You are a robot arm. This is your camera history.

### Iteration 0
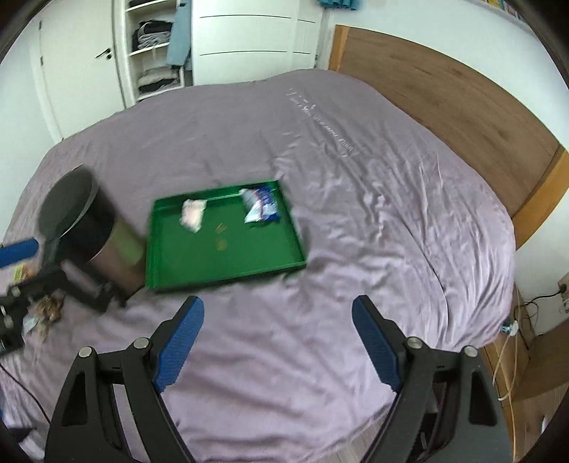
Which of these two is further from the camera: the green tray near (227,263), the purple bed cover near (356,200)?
The purple bed cover is further.

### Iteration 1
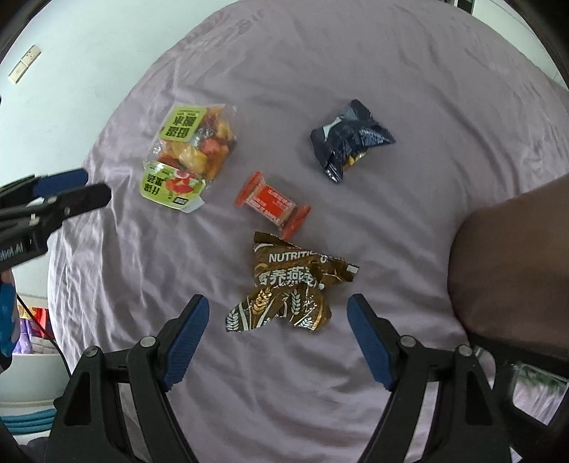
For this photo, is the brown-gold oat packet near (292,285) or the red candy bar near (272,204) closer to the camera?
The brown-gold oat packet is the nearer one.

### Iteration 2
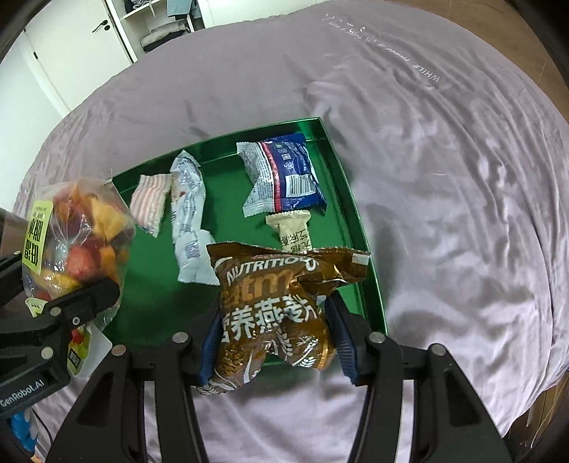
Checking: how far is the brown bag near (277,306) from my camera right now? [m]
It's roughly 0.078 m from the lens.
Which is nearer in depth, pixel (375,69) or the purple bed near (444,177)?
The purple bed near (444,177) sits closer.
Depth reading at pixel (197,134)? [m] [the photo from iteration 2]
0.242 m, roughly.
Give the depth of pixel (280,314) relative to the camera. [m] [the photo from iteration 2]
Depth: 0.077 m.
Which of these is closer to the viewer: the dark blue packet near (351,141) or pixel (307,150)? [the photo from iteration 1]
The dark blue packet near (351,141) is closer to the camera.
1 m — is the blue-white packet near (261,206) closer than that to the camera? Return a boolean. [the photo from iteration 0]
true
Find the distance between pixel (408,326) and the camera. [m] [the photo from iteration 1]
Roughly 0.148 m from the viewpoint.
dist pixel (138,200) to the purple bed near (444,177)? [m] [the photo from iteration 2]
approx 0.338 m
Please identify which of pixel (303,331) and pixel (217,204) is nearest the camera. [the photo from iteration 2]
Pixel (303,331), it seems.
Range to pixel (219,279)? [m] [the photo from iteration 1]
Its depth is about 0.186 m.
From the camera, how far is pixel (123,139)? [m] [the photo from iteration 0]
About 0.606 m from the camera.
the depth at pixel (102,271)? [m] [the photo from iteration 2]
0.092 m from the camera.
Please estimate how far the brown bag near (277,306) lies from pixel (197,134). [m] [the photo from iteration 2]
Looks like 0.249 m.
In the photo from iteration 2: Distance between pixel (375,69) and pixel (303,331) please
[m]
~0.403 m
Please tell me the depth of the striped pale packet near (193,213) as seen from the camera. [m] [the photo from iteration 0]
0.439 m from the camera.
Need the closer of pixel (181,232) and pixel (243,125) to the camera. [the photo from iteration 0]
pixel (181,232)
